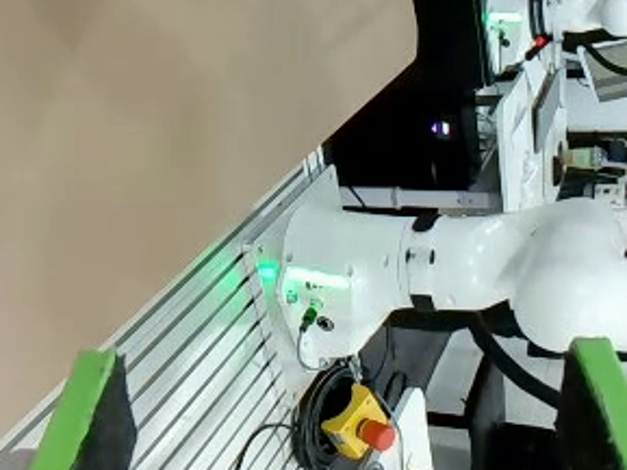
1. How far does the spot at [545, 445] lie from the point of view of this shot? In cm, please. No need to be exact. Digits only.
288
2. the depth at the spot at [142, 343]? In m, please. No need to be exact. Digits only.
0.71
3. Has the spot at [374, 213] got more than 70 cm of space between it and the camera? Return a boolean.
true
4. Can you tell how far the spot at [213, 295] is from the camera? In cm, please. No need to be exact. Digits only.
82
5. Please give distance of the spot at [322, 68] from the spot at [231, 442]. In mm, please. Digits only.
423
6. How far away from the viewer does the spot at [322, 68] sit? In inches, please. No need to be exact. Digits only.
29
